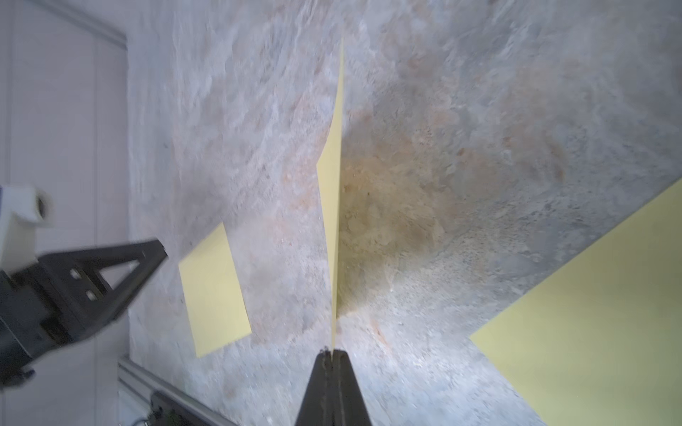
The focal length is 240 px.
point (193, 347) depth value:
0.380 m.
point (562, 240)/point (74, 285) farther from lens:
Point (74, 285).
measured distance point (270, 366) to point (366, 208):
0.207 m.
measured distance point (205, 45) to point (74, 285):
0.355 m.
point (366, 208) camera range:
0.213 m.
